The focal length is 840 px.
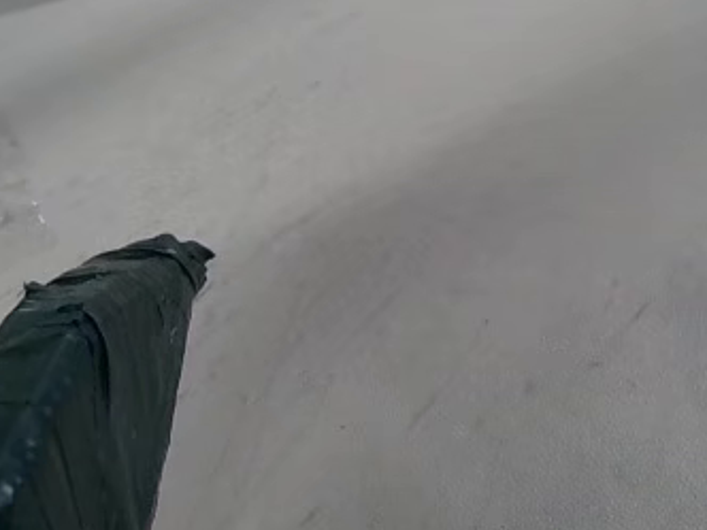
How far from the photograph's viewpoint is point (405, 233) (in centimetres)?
15.5

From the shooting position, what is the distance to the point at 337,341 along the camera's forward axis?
143 mm

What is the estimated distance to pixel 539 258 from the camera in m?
0.14

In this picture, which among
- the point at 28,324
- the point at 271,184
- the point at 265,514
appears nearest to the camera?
the point at 28,324

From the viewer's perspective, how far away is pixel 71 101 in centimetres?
20.1

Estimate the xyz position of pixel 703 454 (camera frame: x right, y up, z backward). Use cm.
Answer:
(4.9, -2.6, -11.8)

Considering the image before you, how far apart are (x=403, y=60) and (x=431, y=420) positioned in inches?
3.58

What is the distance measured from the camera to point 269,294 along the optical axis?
0.15 meters

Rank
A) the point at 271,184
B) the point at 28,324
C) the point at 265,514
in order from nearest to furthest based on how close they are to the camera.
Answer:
the point at 28,324 → the point at 265,514 → the point at 271,184

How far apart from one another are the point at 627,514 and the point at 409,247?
59mm

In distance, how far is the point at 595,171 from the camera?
6.12 inches

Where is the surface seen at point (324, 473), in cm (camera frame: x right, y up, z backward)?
(-0.4, -3.1, -12.8)

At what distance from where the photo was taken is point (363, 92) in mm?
184

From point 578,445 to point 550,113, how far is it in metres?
0.07

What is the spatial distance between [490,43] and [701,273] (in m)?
0.08

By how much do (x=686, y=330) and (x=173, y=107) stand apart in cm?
12.1

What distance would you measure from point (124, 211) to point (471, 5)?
0.307 ft

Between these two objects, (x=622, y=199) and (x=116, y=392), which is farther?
(x=622, y=199)

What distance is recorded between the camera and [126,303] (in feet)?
0.27

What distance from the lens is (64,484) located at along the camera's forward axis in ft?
0.22

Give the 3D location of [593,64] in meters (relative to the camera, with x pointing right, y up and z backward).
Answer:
(0.051, 0.043, -0.175)

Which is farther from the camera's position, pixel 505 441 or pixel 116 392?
pixel 505 441

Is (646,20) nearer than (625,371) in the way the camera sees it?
No
